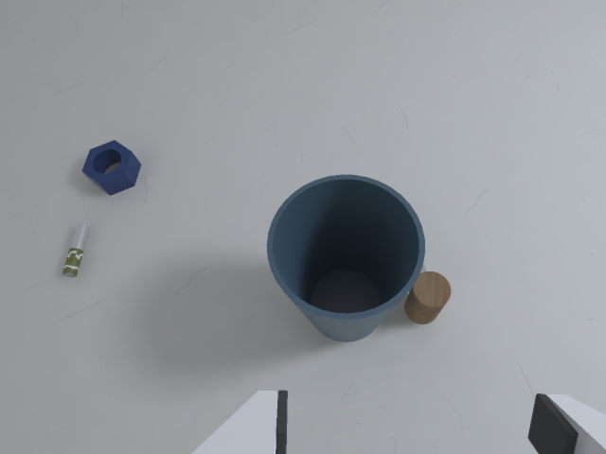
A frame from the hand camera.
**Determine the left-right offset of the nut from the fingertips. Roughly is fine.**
8 inches to the left

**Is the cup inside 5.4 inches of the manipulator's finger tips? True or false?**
false

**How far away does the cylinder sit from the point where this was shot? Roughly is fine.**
11 inches

